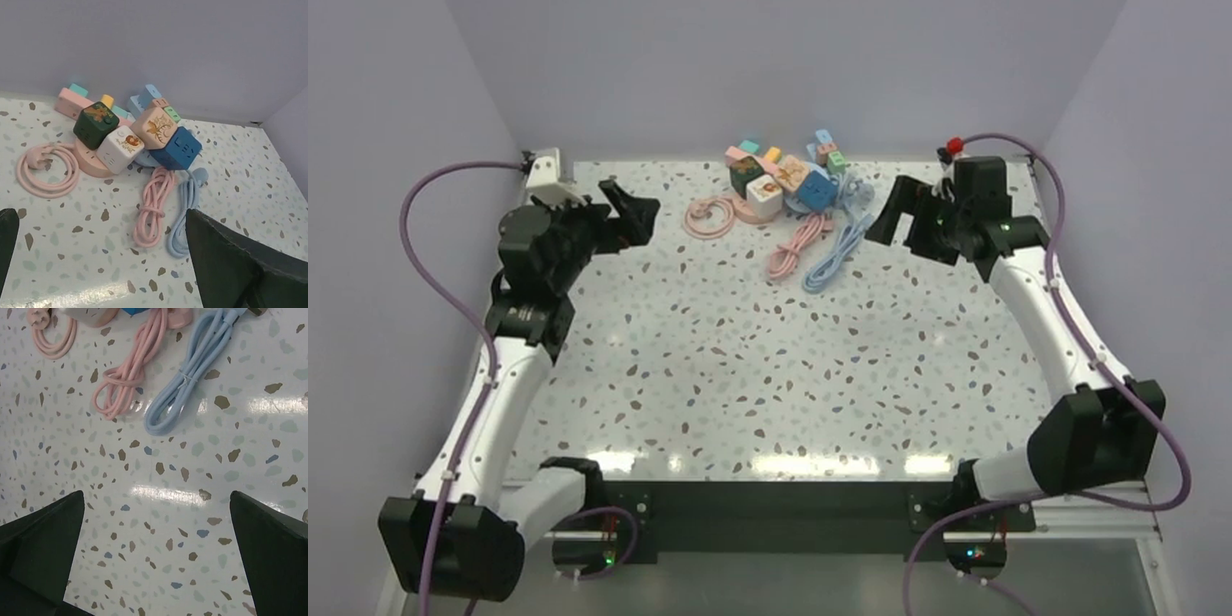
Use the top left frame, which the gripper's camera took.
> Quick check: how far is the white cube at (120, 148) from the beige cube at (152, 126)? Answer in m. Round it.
0.07 metres
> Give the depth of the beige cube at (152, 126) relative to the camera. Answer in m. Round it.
0.49 metres
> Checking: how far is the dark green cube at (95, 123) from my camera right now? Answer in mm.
488 millimetres
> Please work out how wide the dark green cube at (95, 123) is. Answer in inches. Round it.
3 inches
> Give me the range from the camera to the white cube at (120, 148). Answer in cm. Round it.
48 centimetres
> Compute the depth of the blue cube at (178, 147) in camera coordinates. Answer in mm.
512 millimetres
